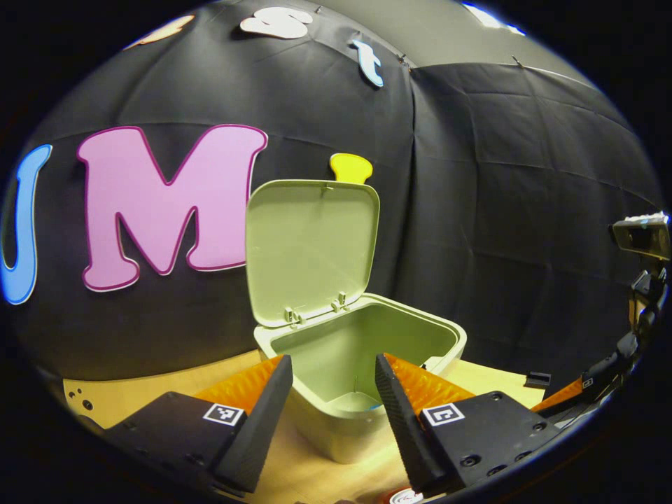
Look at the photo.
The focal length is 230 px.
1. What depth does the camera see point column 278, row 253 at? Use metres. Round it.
approximately 0.24 m
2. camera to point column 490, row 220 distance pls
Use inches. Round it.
approximately 26 in
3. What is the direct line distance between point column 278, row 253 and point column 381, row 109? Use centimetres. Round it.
approximately 72 cm
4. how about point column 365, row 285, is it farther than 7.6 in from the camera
yep
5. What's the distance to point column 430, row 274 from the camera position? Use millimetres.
approximately 801 mm
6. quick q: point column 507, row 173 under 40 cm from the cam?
nope
